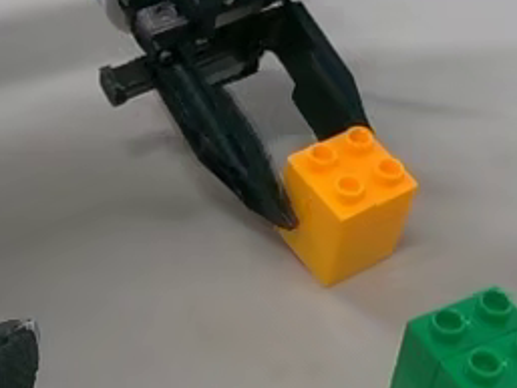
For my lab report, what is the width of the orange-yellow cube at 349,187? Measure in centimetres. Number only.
4.5
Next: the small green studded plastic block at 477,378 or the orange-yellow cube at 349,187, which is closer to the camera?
small green studded plastic block
